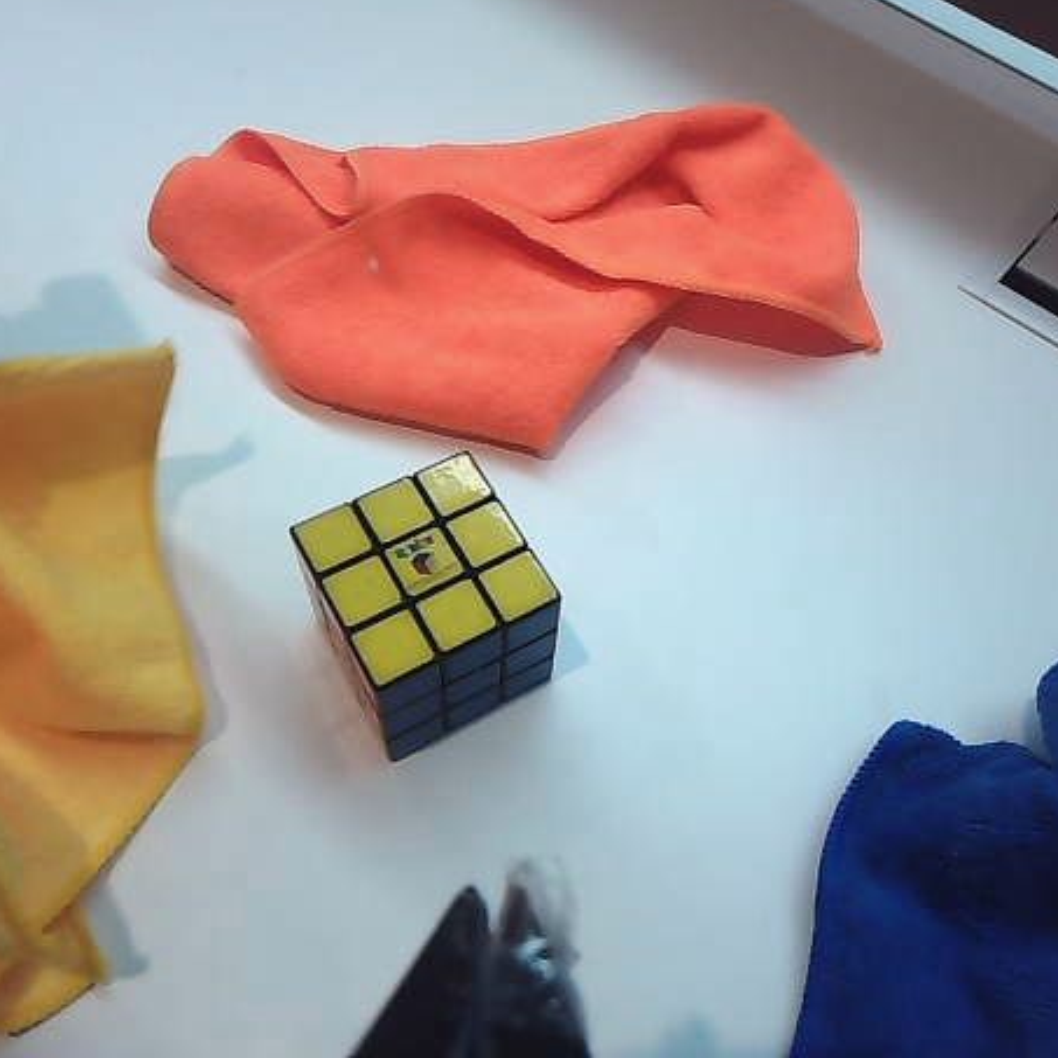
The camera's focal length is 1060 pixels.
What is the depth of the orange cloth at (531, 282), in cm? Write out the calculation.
Real size ≈ 23.9 cm
Endpoints: (228, 299), (856, 265)
Size in the image = √((856 - 228)² + (299 - 265)²) = 629 px
Distance = focal length × real size / size in the image = 1060 × 23.9 / 629 = 40.3 cm
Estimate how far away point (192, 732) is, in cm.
31.9
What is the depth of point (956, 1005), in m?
0.291
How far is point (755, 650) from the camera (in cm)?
35.6
